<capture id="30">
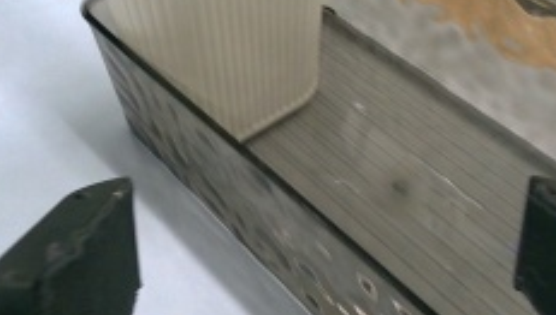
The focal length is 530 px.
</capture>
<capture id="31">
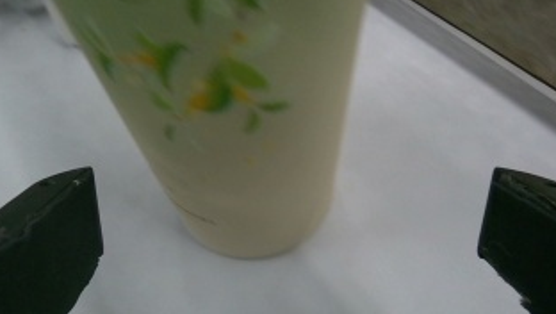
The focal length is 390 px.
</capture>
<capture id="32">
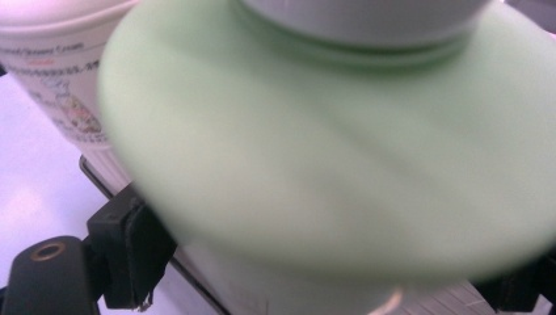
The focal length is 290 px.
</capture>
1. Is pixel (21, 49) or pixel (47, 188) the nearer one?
Pixel (21, 49).
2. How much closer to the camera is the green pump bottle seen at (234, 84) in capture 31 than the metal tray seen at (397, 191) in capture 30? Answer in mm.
168 mm.
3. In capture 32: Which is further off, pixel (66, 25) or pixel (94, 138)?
Pixel (94, 138).
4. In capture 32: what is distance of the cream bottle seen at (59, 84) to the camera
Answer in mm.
91 mm.
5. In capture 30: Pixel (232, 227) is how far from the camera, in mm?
235 mm.
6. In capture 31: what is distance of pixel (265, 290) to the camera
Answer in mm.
169 mm.
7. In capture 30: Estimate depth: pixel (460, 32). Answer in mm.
269 mm.
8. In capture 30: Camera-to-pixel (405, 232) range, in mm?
241 mm.
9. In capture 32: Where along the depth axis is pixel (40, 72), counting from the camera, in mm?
88 mm.
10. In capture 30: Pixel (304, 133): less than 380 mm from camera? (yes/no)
Yes.
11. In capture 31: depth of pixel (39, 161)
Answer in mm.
211 mm.
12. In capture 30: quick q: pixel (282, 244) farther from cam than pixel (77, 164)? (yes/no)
No.
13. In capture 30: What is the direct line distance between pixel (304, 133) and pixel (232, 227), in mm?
70 mm.
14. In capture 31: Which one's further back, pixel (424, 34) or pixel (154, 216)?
Pixel (424, 34).
